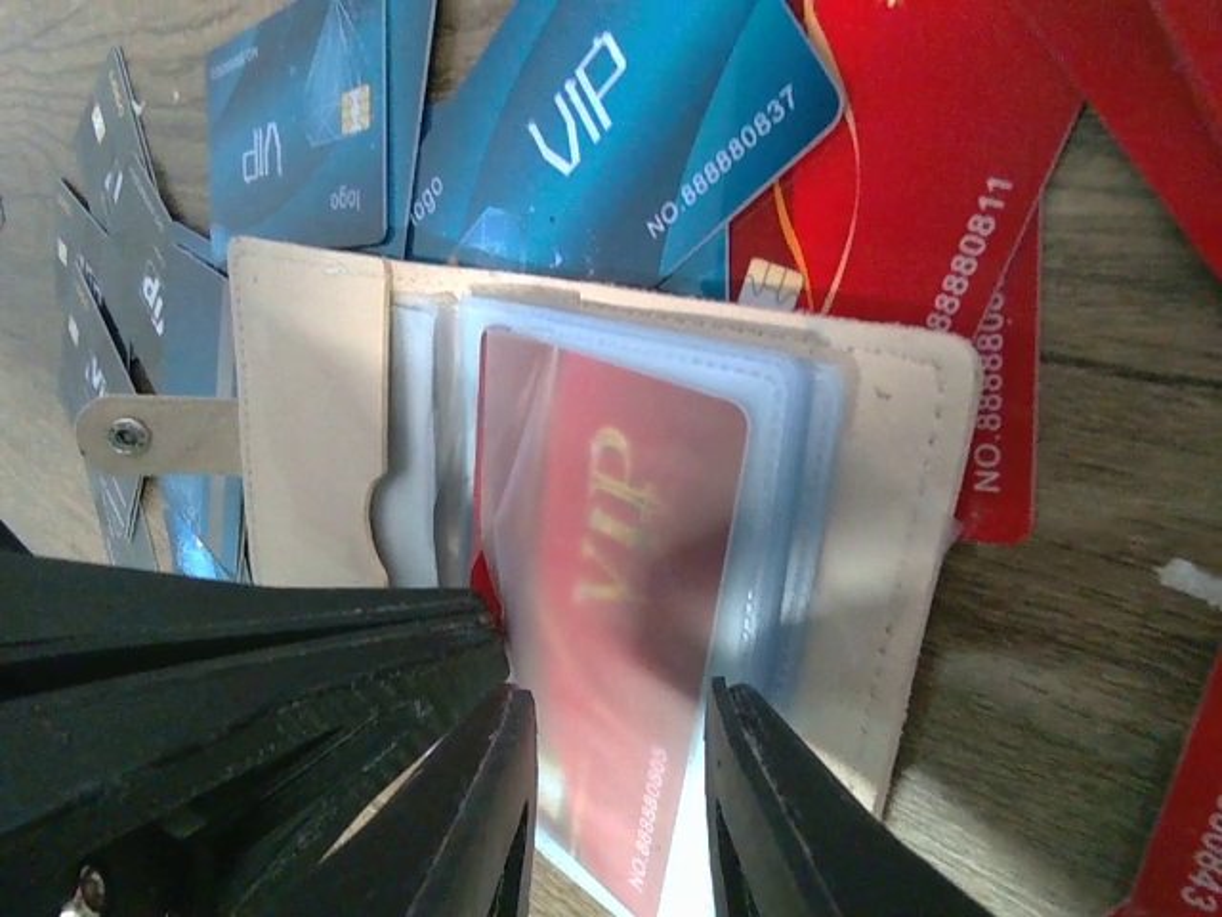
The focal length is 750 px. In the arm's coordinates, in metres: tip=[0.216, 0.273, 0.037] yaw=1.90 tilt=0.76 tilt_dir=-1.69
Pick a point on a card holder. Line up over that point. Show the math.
Card holder: pixel (898, 497)
Where the gripper would land: (678, 694)
Gap right in the picture ≈ 0.027 m
Gap up in the picture ≈ 0.031 m
Picture right, in the arm's axes = (cos(yaw), sin(yaw)) = (cos(1.90), sin(1.90)) = (-0.323, 0.946)
Picture up, in the arm's axes = (-sin(yaw), cos(yaw)) = (-0.946, -0.323)
Move = gap right · picture right + gap up · picture up = 0.027 · (-0.323, 0.946) + 0.031 · (-0.946, -0.323) = (-0.038, 0.016) m
New position = tip + move = (0.216, 0.273) + (-0.038, 0.016) = (0.178, 0.289) m
Distance to move = √((-0.038)² + 0.016²) = 0.041 m
Lined up to begin with (within 0.02 m)? 0.041 ≥ 0.02, so no
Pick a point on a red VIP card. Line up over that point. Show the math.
Red VIP card: pixel (631, 535)
Where the gripper would land: (678, 694)
Gap right in the picture ≈ -0.007 m
Gap up in the picture ≈ 0.023 m
Picture right, in the arm's axes = (cos(yaw), sin(yaw)) = (cos(1.90), sin(1.90)) = (-0.323, 0.946)
Picture up, in the arm's axes = (-sin(yaw), cos(yaw)) = (-0.946, -0.323)
Move = gap right · picture right + gap up · picture up = -0.007 · (-0.323, 0.946) + 0.023 · (-0.946, -0.323) = (-0.019, -0.014) m
New position = tip + move = (0.216, 0.273) + (-0.019, -0.014) = (0.197, 0.259) m
Distance to move = √((-0.019)² + (-0.014)²) = 0.024 m
Lined up to begin with (within 0.02 m)? 0.024 ≥ 0.02, so no
